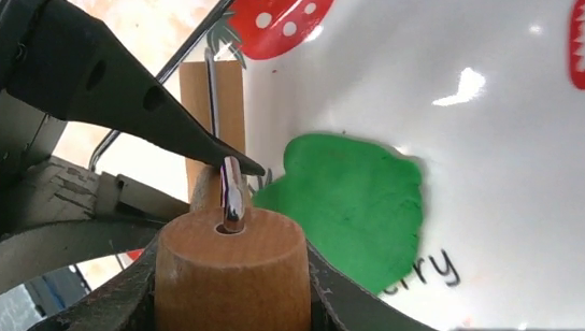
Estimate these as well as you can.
Measure point (179,60) to point (40,174), straight line.
A) 30 cm B) 7 cm C) 15 cm D) 61 cm
Answer: C)
What's the distance to point (40,174) from the camera position?
A) 3 cm B) 5 cm C) 9 cm D) 15 cm
Answer: D)
Compare point (444,88) with point (124,119): which one is closer to the camera?
A) point (124,119) B) point (444,88)
Answer: A)
how far away is point (179,60) from the camera in this shot
A) 10 cm B) 6 cm C) 28 cm D) 17 cm
Answer: C)
Point (343,101) is how far from the camera?
A) 82 cm B) 158 cm C) 43 cm D) 22 cm
Answer: D)
How far away from the viewer does point (505,70) sit?
A) 12 cm B) 7 cm C) 18 cm D) 29 cm
Answer: C)
Give me the range from the camera to point (308,229).
A) 6 cm B) 25 cm C) 16 cm D) 10 cm
Answer: B)
